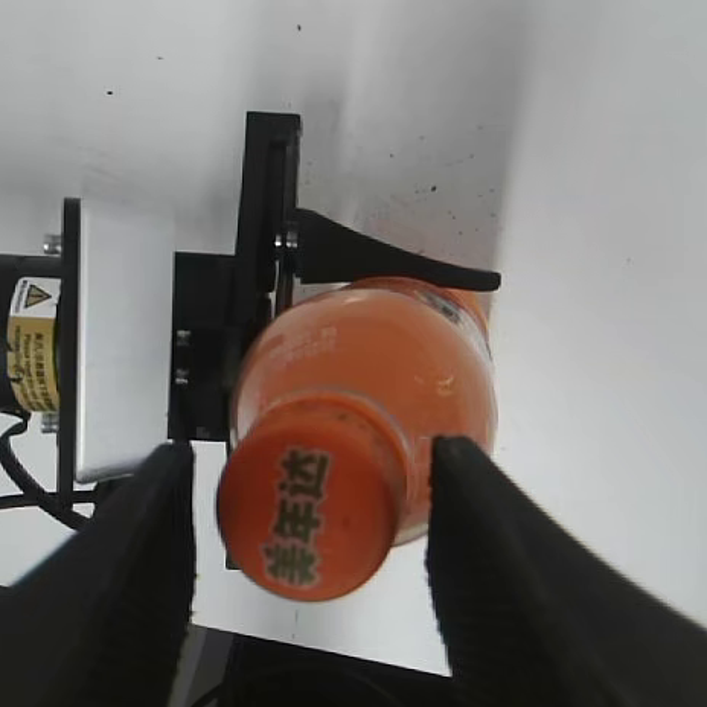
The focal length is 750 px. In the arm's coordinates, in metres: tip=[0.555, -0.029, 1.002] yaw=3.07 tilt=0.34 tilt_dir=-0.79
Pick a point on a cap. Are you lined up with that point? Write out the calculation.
Cap: pixel (310, 509)
Where the gripper would land: (313, 495)
Error right in the image ≈ 0.003 m
Error up in the image ≈ 0.003 m
Image right, in the arm's axes = (cos(yaw), sin(yaw)) = (cos(3.07), sin(3.07)) = (-0.997, 0.072)
Image up, in the arm's axes = (-sin(yaw), cos(yaw)) = (-0.072, -0.997)
Move = error right × image right + error up × image up = 0.003 × (-0.997, 0.072) + 0.003 × (-0.072, -0.997) = (-0.003, -0.003) m
New position = tip + move = (0.555, -0.029) + (-0.003, -0.003) = (0.552, -0.032) m
Distance to move = √((-0.003)² + (-0.003)²) = 0.004 m
Lined up (within 0.02 m)? 0.004 < 0.02, so yes
